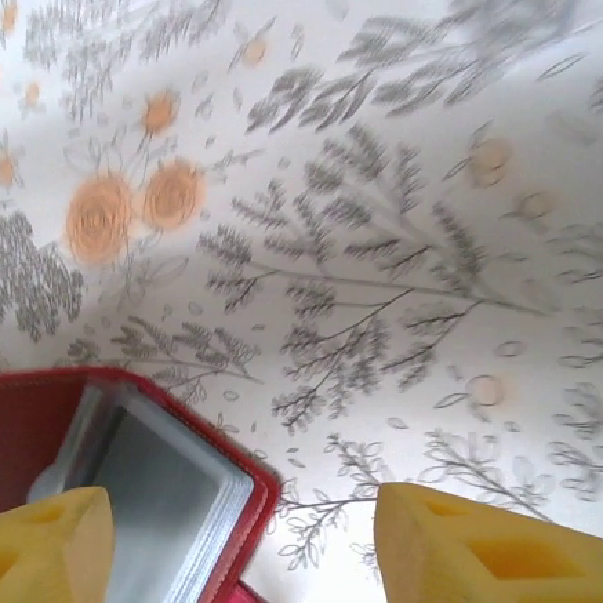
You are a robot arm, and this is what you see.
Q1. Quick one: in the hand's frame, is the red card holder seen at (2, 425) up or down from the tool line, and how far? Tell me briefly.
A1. It's 3.6 centimetres down in the gripper's frame.

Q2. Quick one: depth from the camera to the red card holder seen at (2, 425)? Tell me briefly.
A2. 17.2 centimetres from the camera.

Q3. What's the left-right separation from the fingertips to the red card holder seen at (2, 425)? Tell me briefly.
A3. Estimate: 7.6 centimetres to the left.

